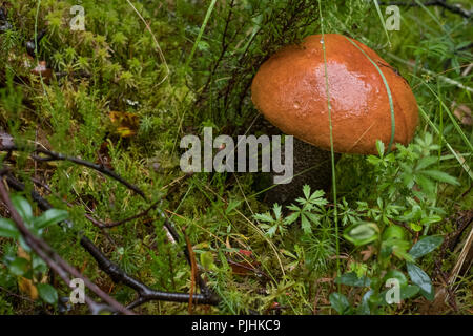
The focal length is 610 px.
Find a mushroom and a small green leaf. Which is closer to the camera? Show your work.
Mushroom: at (348, 97), depth ≈ 35.9 cm
Small green leaf: at (420, 280), depth ≈ 32.2 cm
Compare the depths: 32.2 < 35.9
Closer: small green leaf
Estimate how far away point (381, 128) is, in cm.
36.3
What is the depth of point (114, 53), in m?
0.466
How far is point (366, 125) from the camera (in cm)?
35.8
